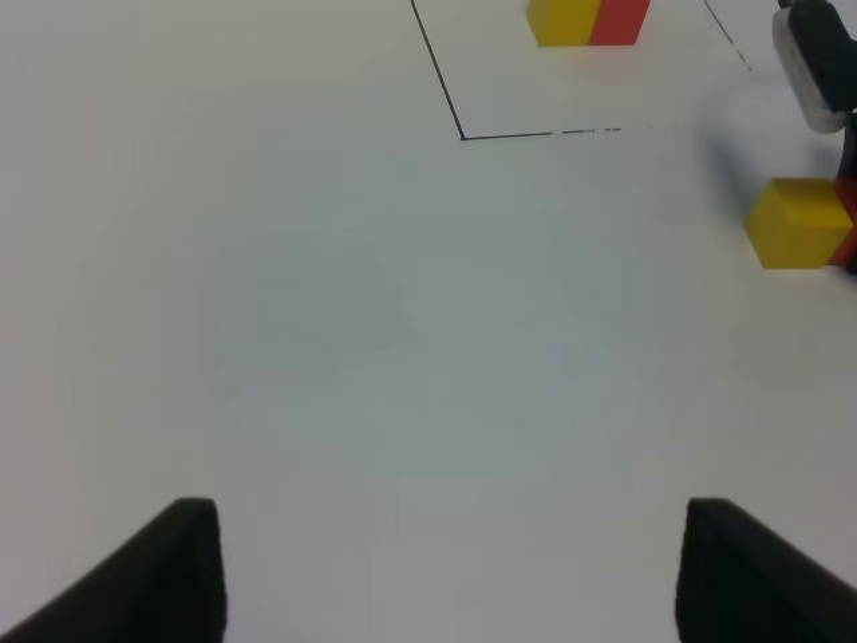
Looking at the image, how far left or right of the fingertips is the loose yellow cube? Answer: For the loose yellow cube: 7.8 inches to the right.
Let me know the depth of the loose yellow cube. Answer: I'd say 17.6 inches.
